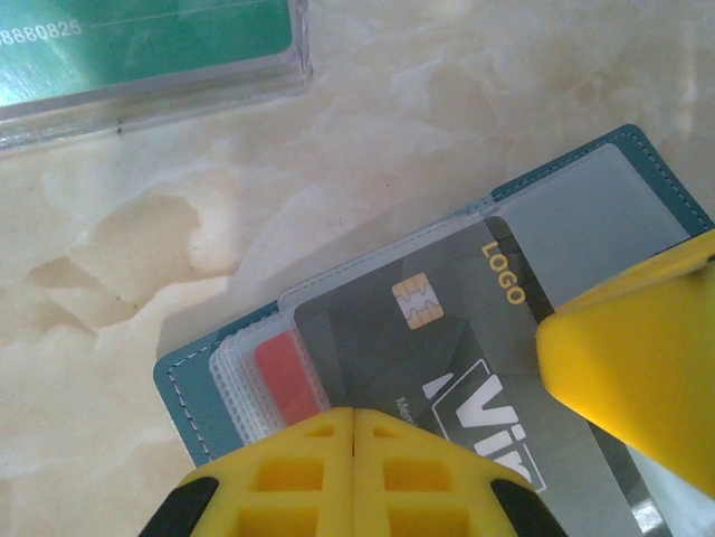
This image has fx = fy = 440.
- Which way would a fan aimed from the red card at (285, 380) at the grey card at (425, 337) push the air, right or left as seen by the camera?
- right
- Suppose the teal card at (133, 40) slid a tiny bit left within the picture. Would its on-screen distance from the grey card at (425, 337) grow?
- yes
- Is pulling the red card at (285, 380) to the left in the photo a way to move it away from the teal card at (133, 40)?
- no
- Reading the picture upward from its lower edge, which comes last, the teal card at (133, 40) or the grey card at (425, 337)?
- the teal card
